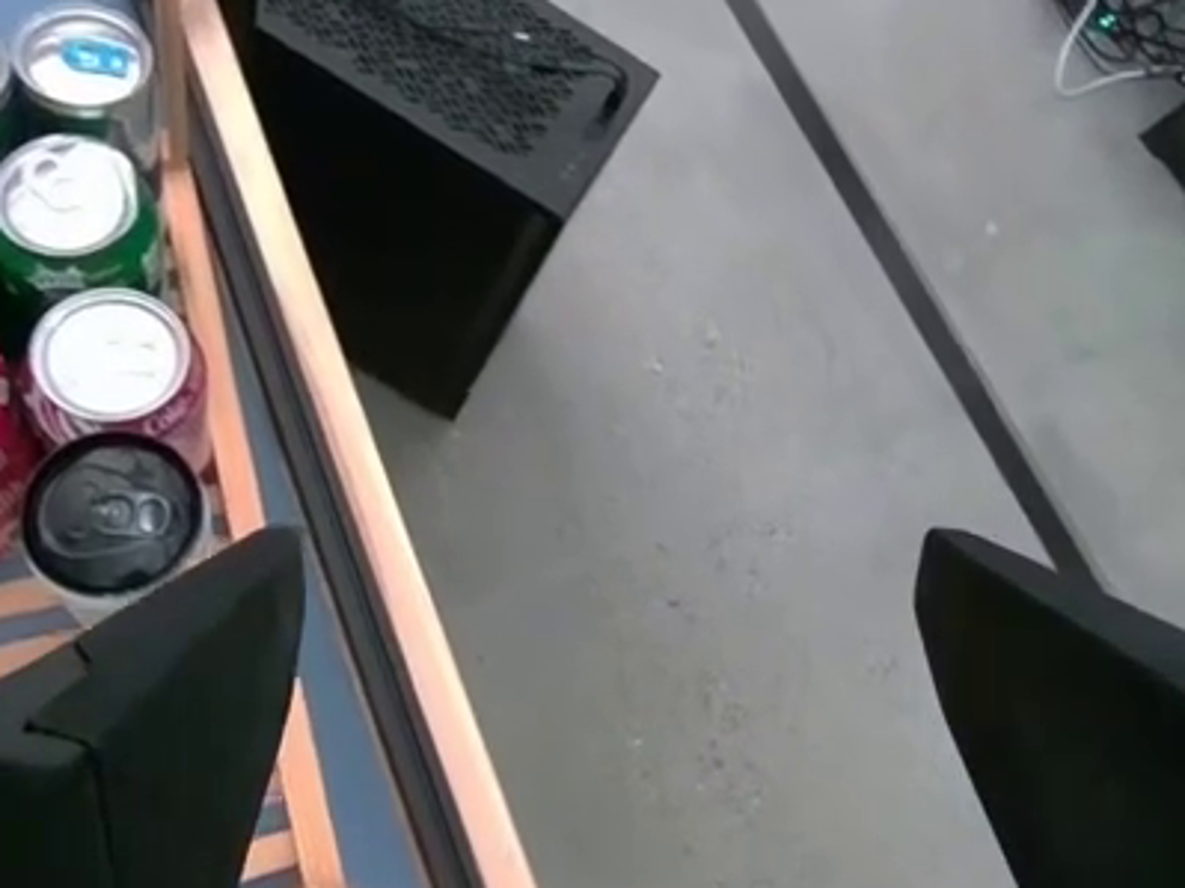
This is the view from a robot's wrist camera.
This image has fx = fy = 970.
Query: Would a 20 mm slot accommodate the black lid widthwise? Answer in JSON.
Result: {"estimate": false}
